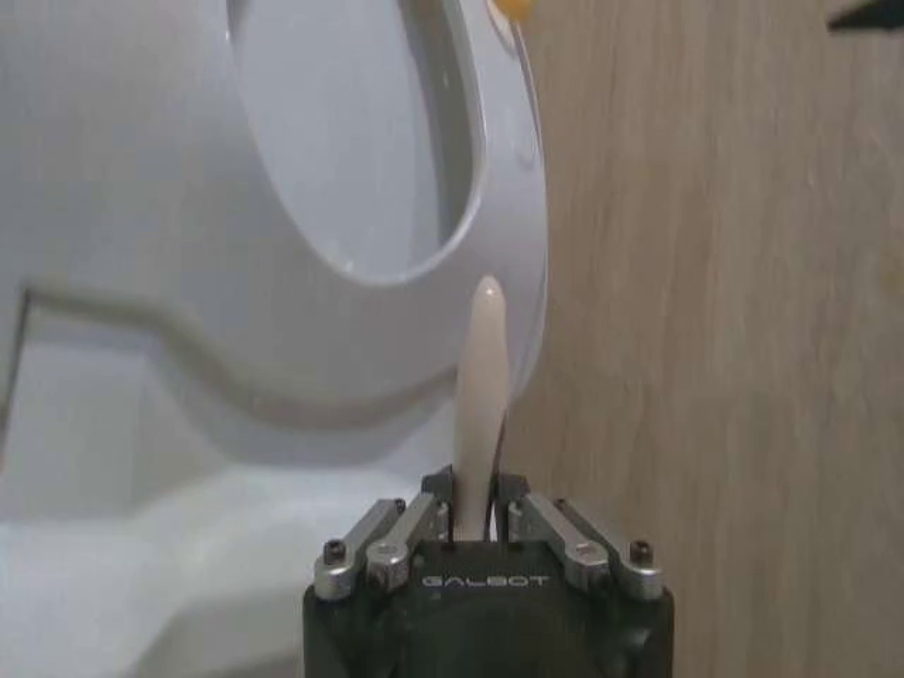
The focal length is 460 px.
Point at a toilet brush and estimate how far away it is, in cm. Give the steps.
Location: (480, 383)
Edges: (454, 407), (507, 409)
Span in the image = sqrt((507 - 454)**2 + (409 - 407)**2) = 53 px
Real span ~ 2.3 cm
Depth = focal length * real span / span in the image = 460 * 2.3 / 53 = 20.0 cm
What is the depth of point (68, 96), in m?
0.209
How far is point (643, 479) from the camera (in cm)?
66.6
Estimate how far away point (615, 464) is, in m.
0.698
